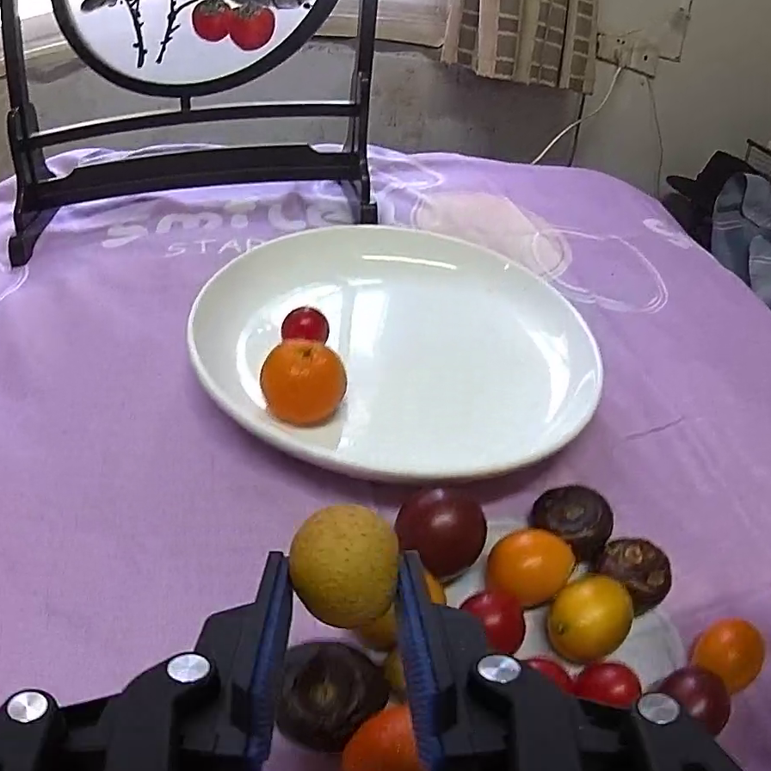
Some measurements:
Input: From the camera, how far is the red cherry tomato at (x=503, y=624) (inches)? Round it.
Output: 8 inches
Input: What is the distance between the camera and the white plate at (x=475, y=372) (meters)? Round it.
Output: 0.32 meters
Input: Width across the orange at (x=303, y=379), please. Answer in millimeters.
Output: 44 millimeters
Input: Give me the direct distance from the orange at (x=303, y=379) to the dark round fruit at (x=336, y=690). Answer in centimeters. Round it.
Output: 15 centimeters
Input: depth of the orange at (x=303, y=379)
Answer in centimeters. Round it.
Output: 26 centimeters
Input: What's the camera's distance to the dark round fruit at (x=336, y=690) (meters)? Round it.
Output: 0.18 meters
